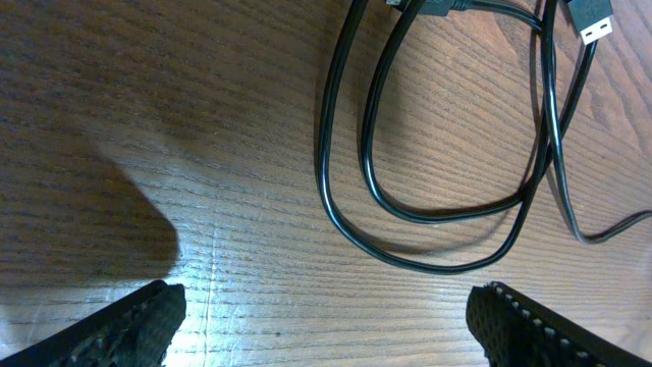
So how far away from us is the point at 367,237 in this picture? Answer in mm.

141 millimetres

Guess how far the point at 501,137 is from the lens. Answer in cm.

16.6 centimetres

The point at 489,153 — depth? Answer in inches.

6.5 inches

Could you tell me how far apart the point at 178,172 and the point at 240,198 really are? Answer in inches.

0.8 inches

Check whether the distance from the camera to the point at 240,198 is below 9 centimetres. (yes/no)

No

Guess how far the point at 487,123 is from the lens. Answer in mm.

158 millimetres

